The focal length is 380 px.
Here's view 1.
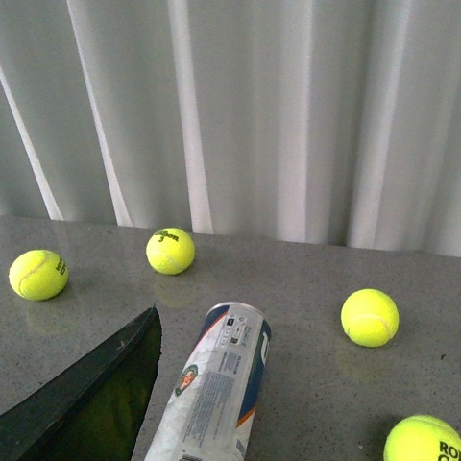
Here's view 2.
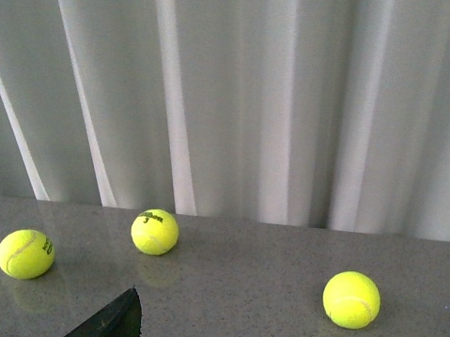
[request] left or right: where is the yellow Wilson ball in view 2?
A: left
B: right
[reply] A: left
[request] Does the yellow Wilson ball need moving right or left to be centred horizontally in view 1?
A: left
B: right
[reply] A: left
